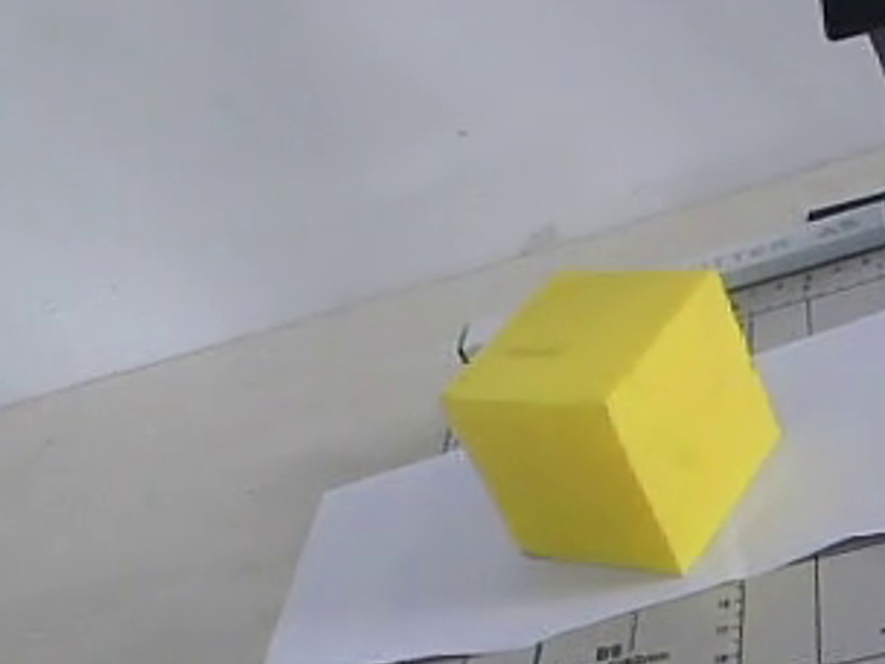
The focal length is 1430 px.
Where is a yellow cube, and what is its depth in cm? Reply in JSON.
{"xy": [612, 415], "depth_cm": 35.5}
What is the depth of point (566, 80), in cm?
62.6
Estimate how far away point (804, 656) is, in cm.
34.3
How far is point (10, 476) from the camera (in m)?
0.711
